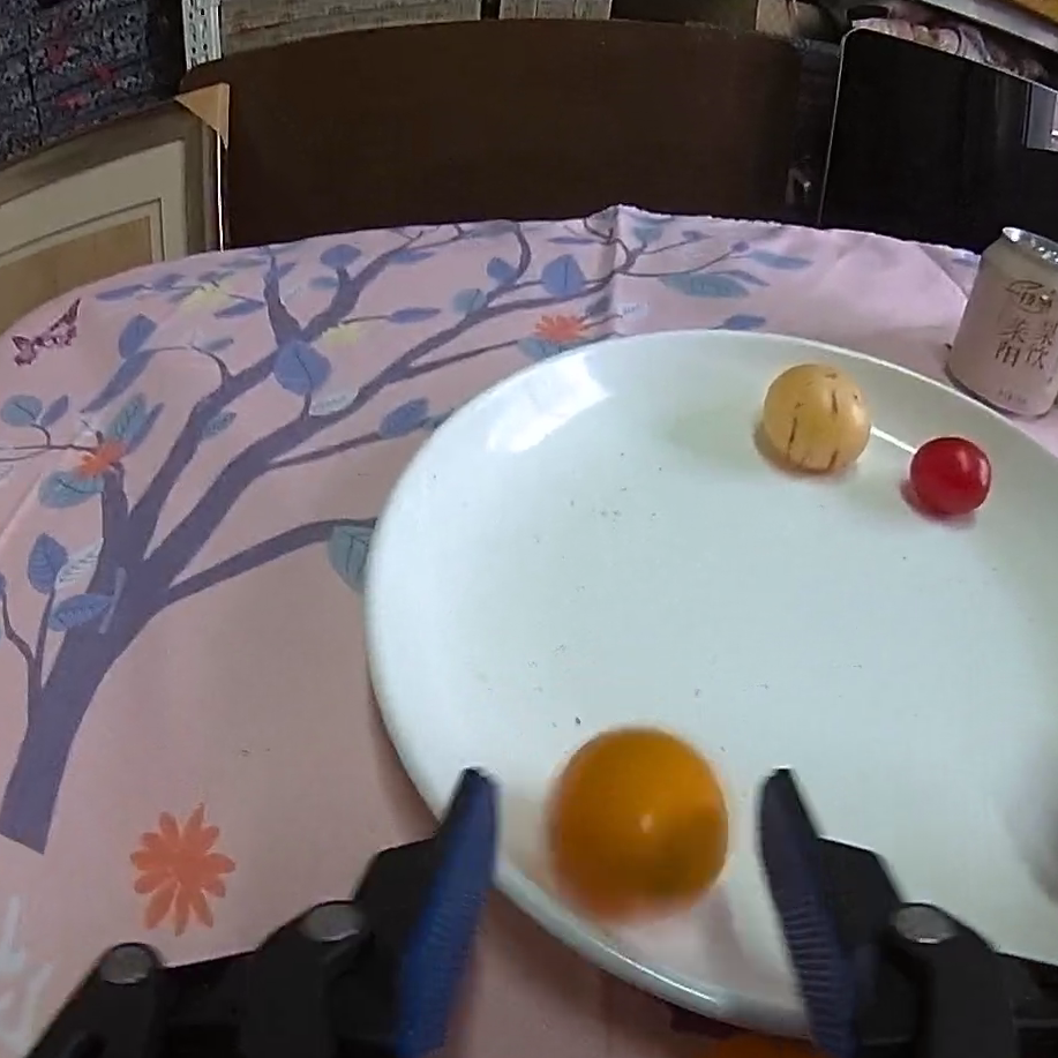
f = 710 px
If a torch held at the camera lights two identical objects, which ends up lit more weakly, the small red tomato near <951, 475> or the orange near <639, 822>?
the small red tomato
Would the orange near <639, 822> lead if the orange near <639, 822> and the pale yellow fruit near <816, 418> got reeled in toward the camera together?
yes
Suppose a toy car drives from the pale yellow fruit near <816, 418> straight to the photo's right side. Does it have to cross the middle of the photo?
no
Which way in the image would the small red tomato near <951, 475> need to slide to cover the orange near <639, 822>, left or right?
left
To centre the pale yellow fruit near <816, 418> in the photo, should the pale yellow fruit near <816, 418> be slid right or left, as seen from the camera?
left
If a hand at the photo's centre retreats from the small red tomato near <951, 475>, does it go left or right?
left
